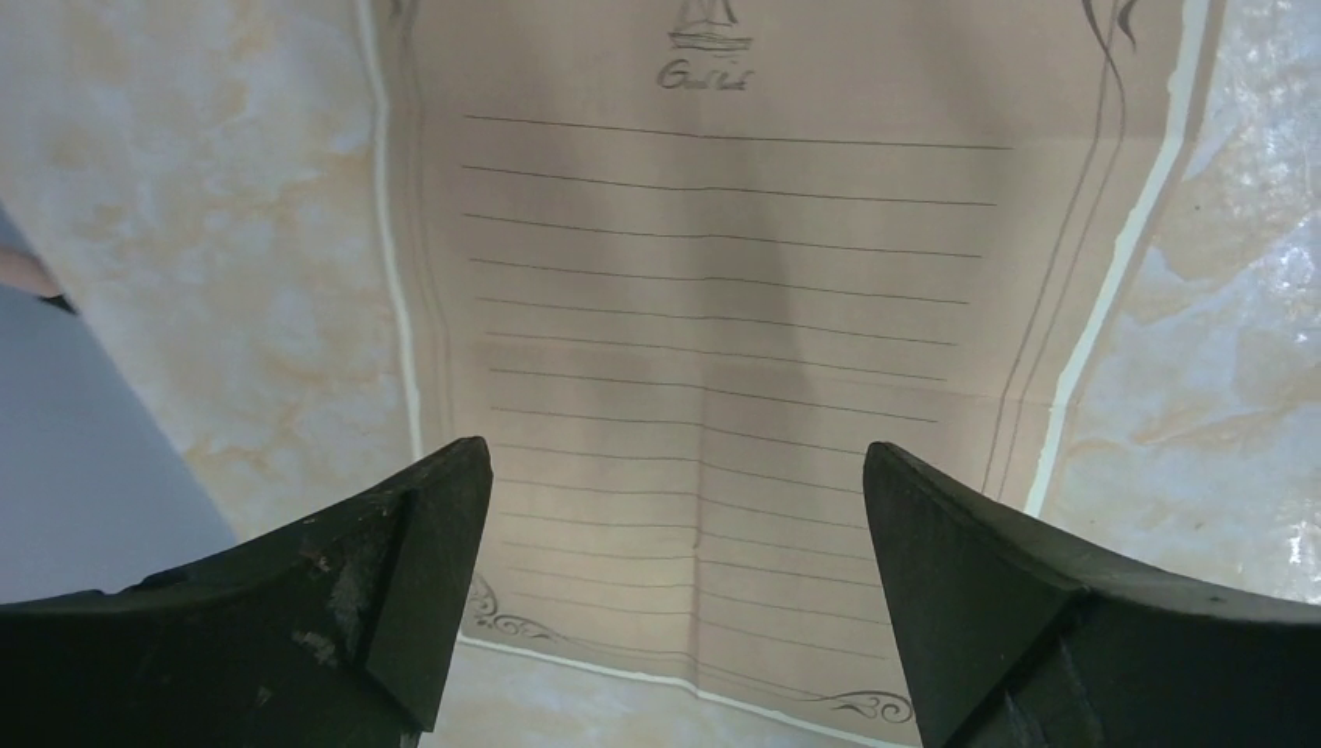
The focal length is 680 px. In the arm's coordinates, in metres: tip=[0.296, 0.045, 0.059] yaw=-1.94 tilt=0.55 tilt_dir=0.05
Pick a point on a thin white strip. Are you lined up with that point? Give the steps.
Thin white strip: at (1061, 404)
Where the gripper would land: (709, 388)
Offset right in the picture ≈ 0.090 m
Offset up in the picture ≈ 0.005 m (measured in the arm's xy plane; from this camera angle, the point appears below the landing spot)
Picture right, in the arm's axes = (cos(yaw), sin(yaw)) = (cos(-1.94), sin(-1.94)) = (-0.361, -0.933)
Picture up, in the arm's axes = (-sin(yaw), cos(yaw)) = (0.933, -0.361)
Move = offset right · picture right + offset up · picture up = 0.090 · (-0.361, -0.933) + 0.005 · (0.933, -0.361) = (-0.028, -0.086) m
Goal = tip + move = (0.296, 0.045) + (-0.028, -0.086) = (0.268, -0.041) m
Length of the move = √((-0.028)² + (-0.086)²) = 0.090 m
Lined up (within 0.02 m)? 0.090 ≥ 0.02, so no
